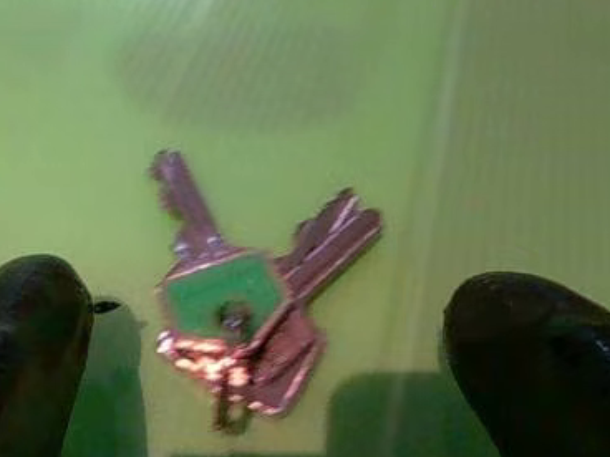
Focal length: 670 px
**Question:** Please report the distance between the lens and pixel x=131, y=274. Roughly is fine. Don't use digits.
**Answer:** twelve centimetres

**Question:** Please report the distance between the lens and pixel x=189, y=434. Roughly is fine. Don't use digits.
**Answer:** ten centimetres

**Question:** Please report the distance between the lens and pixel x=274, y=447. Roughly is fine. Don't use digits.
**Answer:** ten centimetres

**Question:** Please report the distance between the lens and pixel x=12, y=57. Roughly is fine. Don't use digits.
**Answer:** fifteen centimetres

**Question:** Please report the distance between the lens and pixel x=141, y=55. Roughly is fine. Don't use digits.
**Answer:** sixteen centimetres

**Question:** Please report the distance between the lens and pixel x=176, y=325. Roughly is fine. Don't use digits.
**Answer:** eleven centimetres

